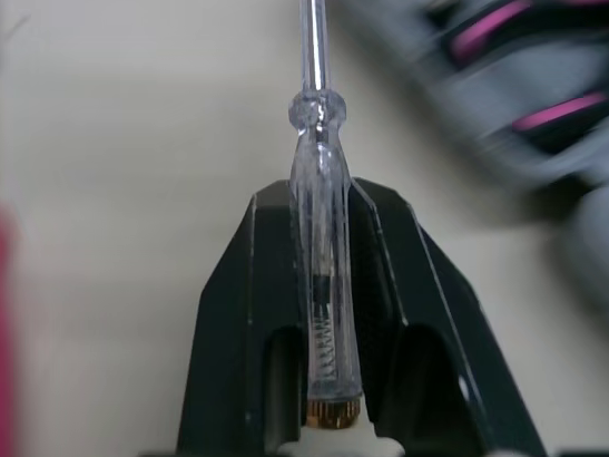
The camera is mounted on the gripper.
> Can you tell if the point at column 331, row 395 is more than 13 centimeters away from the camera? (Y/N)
N.
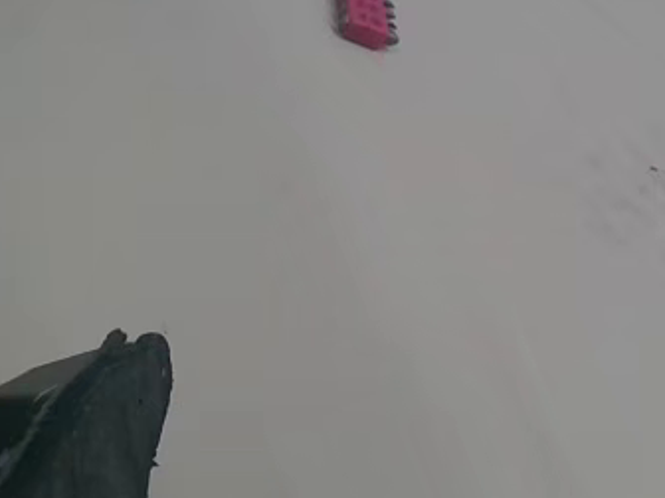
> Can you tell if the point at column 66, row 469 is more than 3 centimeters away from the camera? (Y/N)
Y.
